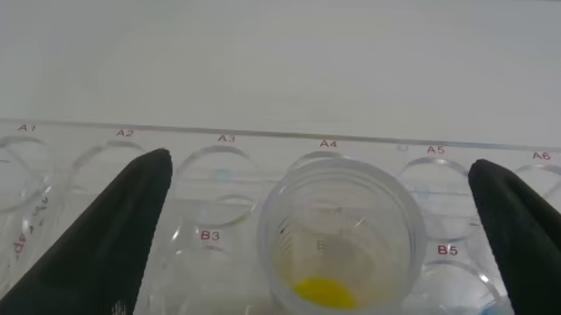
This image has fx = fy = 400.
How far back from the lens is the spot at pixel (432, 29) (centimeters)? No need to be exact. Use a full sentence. The depth of the spot at pixel (432, 29) is 28 centimeters.
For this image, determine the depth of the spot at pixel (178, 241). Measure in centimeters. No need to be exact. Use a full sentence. In camera coordinates, the spot at pixel (178, 241) has a depth of 17 centimeters.
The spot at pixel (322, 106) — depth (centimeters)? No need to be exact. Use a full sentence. Looking through the camera, the spot at pixel (322, 106) is about 24 centimeters away.
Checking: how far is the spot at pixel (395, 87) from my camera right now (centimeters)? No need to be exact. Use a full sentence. The z-distance from the camera to the spot at pixel (395, 87) is 25 centimeters.
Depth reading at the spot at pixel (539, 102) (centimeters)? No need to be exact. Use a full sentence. The spot at pixel (539, 102) sits 24 centimeters from the camera.
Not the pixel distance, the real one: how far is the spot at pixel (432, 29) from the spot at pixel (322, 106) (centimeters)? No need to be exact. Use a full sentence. The distance separating the spot at pixel (432, 29) and the spot at pixel (322, 106) is roughly 10 centimeters.
